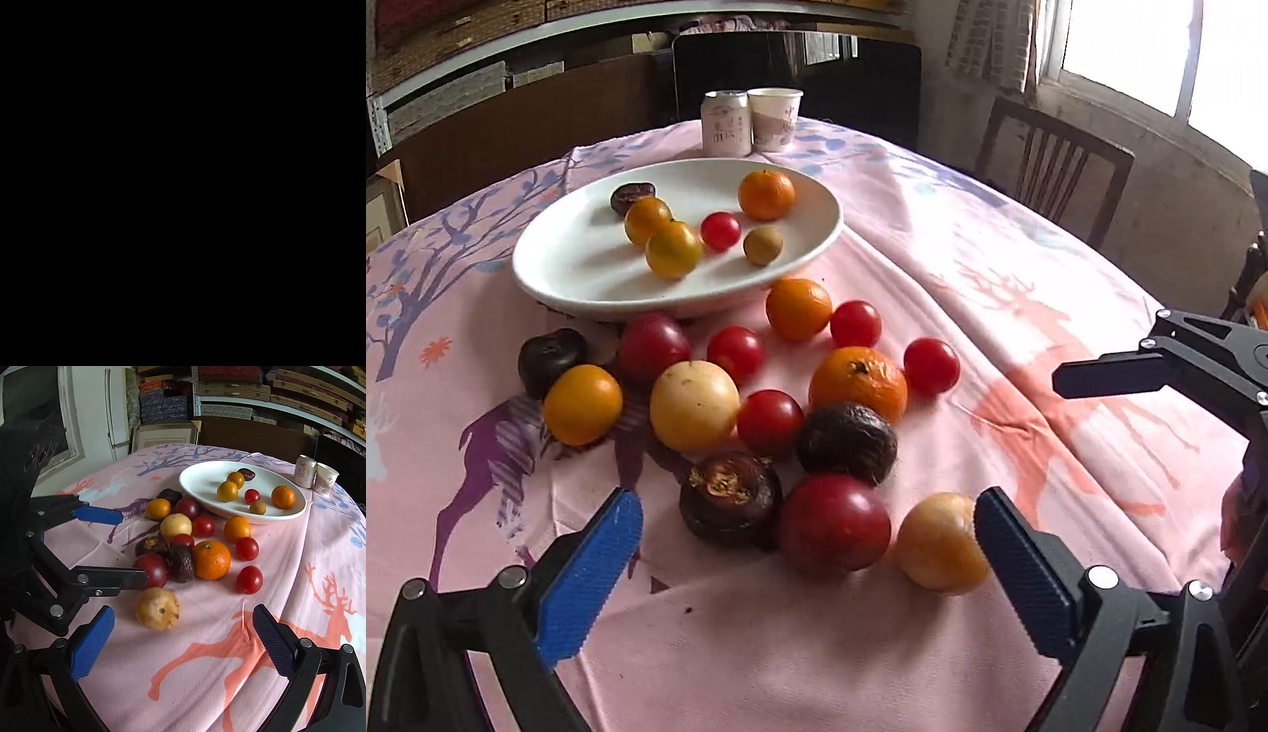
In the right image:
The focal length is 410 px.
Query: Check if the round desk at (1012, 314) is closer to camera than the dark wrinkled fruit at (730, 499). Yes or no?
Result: No.
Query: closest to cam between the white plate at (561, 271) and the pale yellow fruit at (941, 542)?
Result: The pale yellow fruit.
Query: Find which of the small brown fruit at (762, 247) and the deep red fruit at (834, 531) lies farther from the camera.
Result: The small brown fruit.
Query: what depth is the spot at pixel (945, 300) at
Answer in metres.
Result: 0.271 metres.
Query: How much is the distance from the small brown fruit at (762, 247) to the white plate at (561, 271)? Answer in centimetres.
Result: 15.3 centimetres.
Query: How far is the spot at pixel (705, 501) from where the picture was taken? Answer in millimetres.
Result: 142 millimetres.
